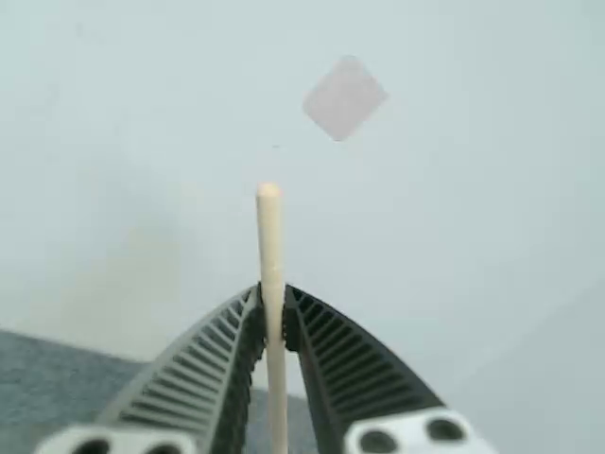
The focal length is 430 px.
Say the depth of the wooden chopstick near [271, 273]. (in centimeters) No need to be exact. Tell me briefly.

Looks like 12 cm.

Is pixel [580, 253] further away from the camera than pixel [412, 31]? (yes/no)

Yes

Can you measure the wooden chopstick near [271, 273] to pixel [425, 55] in centimeters? No need to be exact. Tell me briefly.

It's about 31 cm.

So how far away from us is pixel [155, 134] in this picture in centimeters? No need to be exact. Tell me briefly.

Pixel [155, 134] sits about 35 cm away.

How far off is pixel [465, 294] from whoever took this picture in centimeters? No need to be exact. Tell me briefly.

Somewhere near 59 cm.

Ranking pixel [555, 154] and pixel [425, 55] by distance from the camera, which comes out farther? Tell me briefly.

Pixel [555, 154] is farther.

